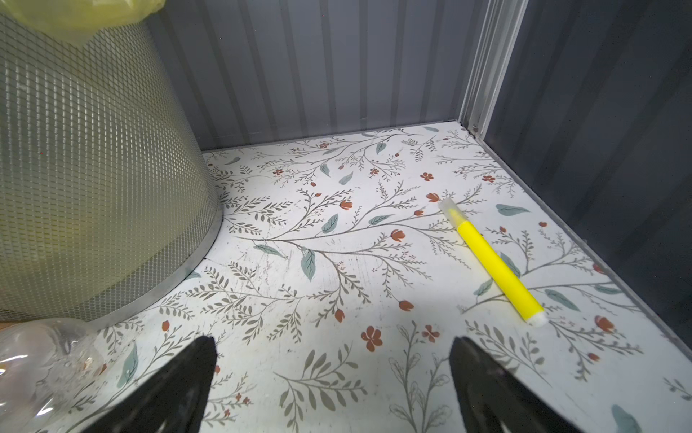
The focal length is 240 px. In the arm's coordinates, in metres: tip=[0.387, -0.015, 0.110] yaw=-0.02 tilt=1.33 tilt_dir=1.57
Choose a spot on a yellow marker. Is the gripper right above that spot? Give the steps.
Yellow marker: at (524, 302)
Going straight down, the gripper lands at: (342, 416)
Offset right in the image: about 0.145 m
Offset up in the image: about 0.058 m
Image right, in the arm's axes = (cos(yaw), sin(yaw)) = (cos(-0.02), sin(-0.02)) = (1.000, -0.020)
Image up, in the arm's axes = (-sin(yaw), cos(yaw)) = (0.020, 1.000)
Move = offset right * image right + offset up * image up = 0.145 * (1.000, -0.020) + 0.058 * (0.020, 1.000) = (0.146, 0.055) m
Target = tip + move = (0.387, -0.015) + (0.146, 0.055) = (0.533, 0.040) m
Distance to move = sqrt(0.146^2 + 0.055^2) = 0.156 m
Lined up (within 0.02 m)? 0.156 >= 0.02, so no
